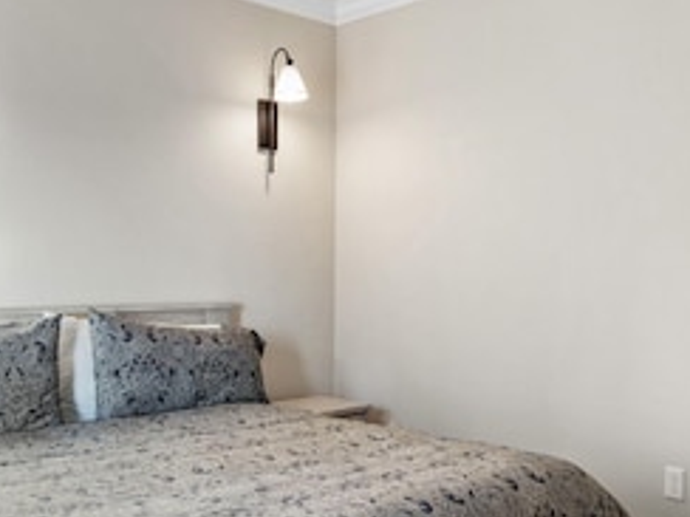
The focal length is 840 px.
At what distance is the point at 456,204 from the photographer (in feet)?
12.7

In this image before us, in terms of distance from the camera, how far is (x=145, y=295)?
3687 millimetres

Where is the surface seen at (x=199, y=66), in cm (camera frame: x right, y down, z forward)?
(-66, -88, 390)

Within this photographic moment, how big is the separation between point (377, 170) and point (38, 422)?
6.93ft

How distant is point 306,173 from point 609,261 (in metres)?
1.68

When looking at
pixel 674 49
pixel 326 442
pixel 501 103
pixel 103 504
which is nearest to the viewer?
pixel 103 504

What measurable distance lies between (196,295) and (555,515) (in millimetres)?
2161

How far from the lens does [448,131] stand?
3899mm

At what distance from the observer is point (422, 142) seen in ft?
13.2

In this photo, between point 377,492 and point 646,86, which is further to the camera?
point 646,86

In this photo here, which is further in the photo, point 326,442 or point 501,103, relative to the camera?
point 501,103

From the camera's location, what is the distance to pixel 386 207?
4.20 meters

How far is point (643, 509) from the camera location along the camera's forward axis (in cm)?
317

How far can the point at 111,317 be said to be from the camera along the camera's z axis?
126 inches

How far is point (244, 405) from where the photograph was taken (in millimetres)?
3267

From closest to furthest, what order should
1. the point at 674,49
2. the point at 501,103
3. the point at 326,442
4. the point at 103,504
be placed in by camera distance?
the point at 103,504
the point at 326,442
the point at 674,49
the point at 501,103

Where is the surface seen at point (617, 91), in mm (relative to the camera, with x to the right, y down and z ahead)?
(1069, -648, 3272)

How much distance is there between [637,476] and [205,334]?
179 cm

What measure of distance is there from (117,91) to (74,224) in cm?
60

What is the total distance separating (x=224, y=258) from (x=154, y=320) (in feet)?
1.61

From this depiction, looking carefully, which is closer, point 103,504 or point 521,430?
point 103,504

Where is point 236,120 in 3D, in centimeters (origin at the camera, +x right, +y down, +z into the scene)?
(-51, -66, 404)

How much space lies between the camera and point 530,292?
3566 millimetres
